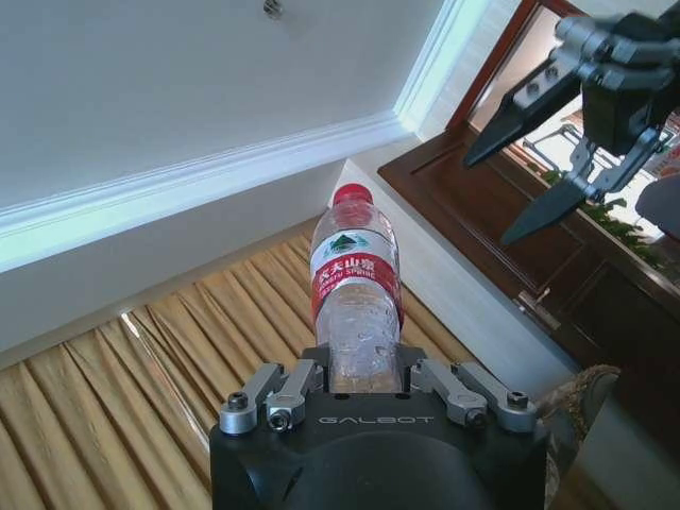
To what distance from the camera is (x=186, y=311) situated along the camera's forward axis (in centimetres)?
253.4

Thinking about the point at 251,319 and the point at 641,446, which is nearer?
the point at 641,446

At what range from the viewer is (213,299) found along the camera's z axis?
264.7 cm

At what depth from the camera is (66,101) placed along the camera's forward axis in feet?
4.721

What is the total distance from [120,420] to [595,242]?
2720 millimetres

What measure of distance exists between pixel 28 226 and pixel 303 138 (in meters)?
1.470

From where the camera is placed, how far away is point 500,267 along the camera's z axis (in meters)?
2.188

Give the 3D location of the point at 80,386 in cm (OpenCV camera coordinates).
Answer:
(-129.9, 62.6, 207.1)

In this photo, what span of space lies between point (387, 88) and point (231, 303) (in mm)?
1753

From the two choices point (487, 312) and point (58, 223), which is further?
point (487, 312)

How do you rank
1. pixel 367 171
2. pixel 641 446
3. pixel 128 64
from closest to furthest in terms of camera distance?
pixel 128 64 < pixel 641 446 < pixel 367 171

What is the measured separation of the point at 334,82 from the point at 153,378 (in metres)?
1.898

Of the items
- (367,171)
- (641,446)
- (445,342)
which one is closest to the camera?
(641,446)

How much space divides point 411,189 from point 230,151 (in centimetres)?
101.1

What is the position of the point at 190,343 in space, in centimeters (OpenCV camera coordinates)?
(-86.8, 48.0, 241.3)

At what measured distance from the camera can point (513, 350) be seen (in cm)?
226.6

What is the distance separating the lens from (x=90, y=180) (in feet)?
5.760

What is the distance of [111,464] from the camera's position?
1909 mm

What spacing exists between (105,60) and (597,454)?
2.739m

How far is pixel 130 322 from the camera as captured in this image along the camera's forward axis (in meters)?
2.349

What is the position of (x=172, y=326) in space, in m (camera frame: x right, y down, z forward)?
(-0.984, 0.386, 2.440)

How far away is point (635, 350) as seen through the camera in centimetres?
205.3

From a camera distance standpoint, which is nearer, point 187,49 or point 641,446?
point 187,49
